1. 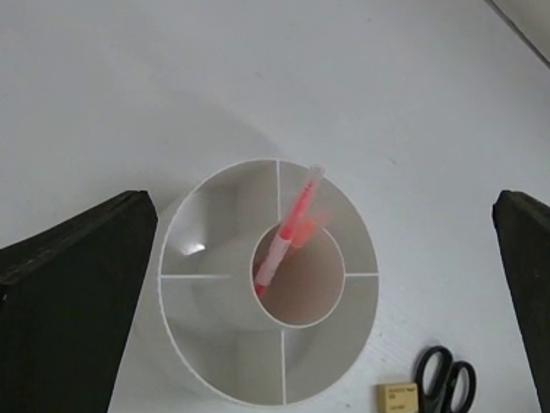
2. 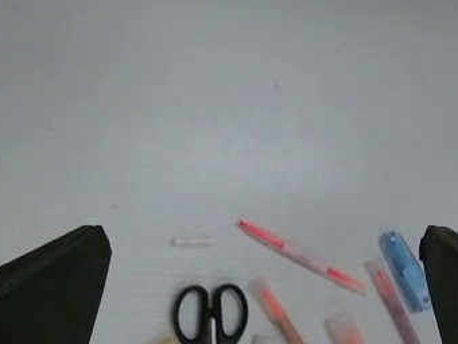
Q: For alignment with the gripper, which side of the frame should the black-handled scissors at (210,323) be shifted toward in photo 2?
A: Right
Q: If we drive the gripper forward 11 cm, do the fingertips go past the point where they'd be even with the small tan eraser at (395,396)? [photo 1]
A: Yes
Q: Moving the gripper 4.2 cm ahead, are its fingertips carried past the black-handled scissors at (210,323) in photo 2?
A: No
